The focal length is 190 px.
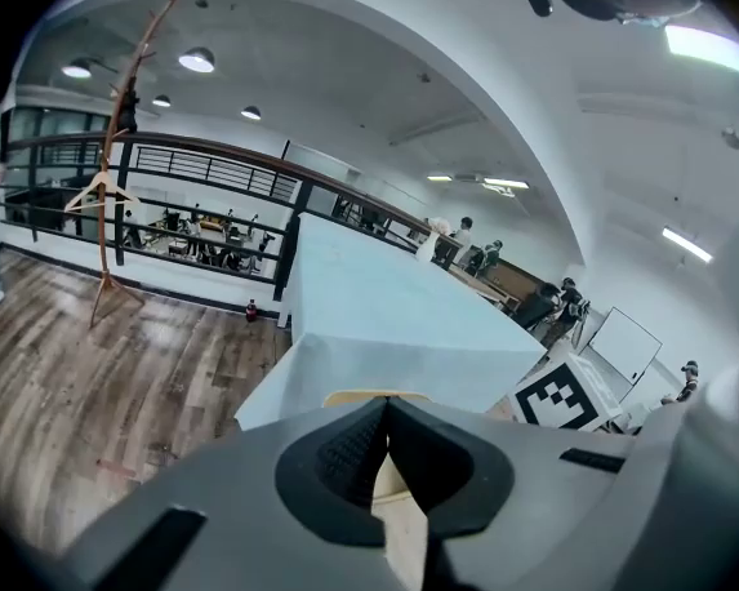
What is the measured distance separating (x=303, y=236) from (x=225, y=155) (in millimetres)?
899

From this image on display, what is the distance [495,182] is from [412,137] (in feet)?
8.43

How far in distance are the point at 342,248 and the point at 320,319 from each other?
0.43 m

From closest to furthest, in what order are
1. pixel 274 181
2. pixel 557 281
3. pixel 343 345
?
pixel 343 345, pixel 557 281, pixel 274 181

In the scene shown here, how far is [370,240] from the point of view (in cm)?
106.0

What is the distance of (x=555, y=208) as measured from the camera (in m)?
1.82

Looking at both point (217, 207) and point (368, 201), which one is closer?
point (368, 201)

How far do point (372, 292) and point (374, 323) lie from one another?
117 mm

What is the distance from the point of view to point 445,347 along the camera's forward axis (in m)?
0.33

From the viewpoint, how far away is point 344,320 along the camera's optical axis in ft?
0.90

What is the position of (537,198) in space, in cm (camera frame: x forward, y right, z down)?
(346.4, 392.6, -238.2)

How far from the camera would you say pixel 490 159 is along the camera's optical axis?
11.799ft

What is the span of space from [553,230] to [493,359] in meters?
5.23

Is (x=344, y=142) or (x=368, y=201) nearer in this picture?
(x=368, y=201)

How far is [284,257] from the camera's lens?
126.1 cm

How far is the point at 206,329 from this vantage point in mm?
977

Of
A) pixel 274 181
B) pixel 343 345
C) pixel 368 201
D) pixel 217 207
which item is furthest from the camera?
pixel 274 181

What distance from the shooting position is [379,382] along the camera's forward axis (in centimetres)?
31.4

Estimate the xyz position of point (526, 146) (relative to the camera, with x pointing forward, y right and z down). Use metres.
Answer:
(1.205, 1.380, -1.370)

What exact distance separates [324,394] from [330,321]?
12.1 cm

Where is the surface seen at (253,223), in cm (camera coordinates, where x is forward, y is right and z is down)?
(109.6, -72.1, -44.6)

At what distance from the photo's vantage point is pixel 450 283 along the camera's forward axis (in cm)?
96.3

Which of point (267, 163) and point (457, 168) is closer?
point (267, 163)
